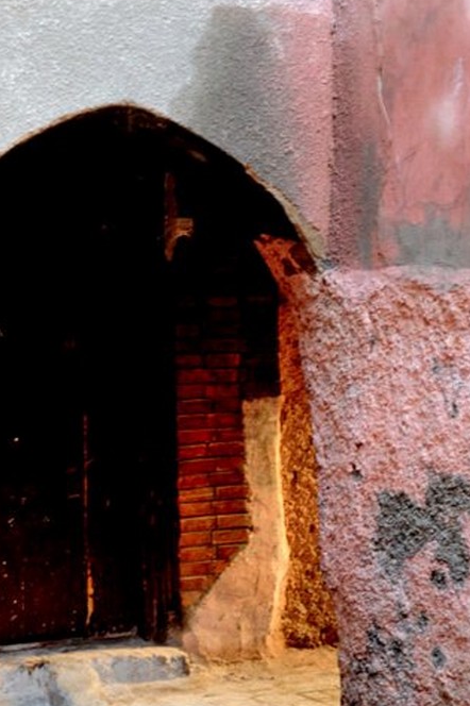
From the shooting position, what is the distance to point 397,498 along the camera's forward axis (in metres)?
4.34

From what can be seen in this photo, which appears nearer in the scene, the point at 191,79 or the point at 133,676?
the point at 191,79

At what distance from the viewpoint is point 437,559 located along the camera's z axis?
4218 mm

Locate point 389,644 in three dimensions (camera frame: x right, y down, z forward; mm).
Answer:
(501, 944, 4393)

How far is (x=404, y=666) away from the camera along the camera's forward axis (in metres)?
4.34

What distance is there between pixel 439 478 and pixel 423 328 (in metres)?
0.47

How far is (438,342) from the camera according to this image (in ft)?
13.8

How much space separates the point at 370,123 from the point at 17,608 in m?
2.92

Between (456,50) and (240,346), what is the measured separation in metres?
2.49

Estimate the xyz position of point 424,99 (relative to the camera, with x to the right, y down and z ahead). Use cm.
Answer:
(59, -79, 430)

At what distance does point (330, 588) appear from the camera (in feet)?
15.1

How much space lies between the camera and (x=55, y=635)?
6.21m

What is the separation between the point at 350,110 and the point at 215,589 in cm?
261

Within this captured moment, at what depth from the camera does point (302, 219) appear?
4.60m

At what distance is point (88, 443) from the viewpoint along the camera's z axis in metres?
6.33

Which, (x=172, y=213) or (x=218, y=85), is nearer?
(x=218, y=85)

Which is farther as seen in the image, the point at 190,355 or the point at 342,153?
the point at 190,355

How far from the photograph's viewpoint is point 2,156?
441 cm

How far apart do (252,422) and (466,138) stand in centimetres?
255

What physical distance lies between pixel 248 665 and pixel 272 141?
8.98 ft

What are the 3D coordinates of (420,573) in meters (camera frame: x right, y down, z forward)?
(0.58, 0.69, 4.27)
